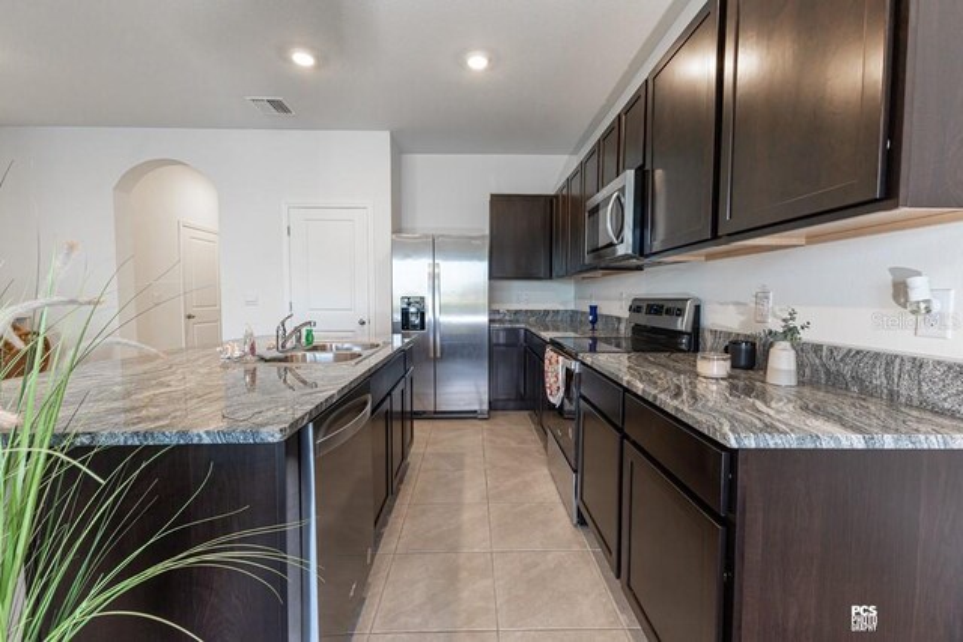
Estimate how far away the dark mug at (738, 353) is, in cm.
173.9
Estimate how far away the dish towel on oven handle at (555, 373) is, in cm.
264.8
